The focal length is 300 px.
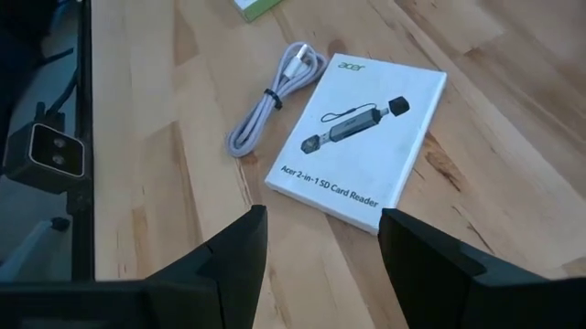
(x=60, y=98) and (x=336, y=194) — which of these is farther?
(x=60, y=98)

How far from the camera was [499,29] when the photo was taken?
0.218 metres

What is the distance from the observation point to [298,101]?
0.243 metres

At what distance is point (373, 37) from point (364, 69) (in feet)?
0.173

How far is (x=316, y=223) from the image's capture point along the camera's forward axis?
0.196 meters

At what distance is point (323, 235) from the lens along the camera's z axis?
0.192m

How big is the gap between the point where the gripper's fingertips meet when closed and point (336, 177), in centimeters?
8.1

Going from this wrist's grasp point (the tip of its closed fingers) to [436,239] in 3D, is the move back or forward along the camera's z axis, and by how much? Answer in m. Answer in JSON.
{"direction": "back", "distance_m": 0.033}

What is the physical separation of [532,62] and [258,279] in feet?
0.756

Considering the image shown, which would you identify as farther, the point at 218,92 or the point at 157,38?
the point at 157,38

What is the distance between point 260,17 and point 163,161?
0.573ft

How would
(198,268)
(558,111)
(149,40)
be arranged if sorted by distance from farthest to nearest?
(149,40), (558,111), (198,268)

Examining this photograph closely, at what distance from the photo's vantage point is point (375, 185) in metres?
0.180

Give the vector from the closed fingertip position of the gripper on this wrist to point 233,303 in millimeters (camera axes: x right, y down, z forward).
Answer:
(-25, 13, -42)

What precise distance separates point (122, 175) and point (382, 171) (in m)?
0.225

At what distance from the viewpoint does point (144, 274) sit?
0.216 metres

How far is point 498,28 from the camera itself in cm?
21.9

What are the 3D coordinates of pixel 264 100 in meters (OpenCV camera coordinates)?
(-0.026, -0.051, 0.229)

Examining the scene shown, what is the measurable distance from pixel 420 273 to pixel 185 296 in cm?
5.8

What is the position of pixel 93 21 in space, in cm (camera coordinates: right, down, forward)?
(-28.0, -19.9, 40.3)

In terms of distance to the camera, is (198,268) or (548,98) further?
(548,98)

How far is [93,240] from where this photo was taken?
0.797ft

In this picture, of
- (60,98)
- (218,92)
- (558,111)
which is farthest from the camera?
(60,98)

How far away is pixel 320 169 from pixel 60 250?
23.3cm

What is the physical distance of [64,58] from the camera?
1.249 feet

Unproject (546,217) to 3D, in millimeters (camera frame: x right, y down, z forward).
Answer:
(136, 29, 161)

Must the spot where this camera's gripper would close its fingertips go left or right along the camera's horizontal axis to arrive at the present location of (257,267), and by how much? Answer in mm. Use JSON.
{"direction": "left", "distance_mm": 22}
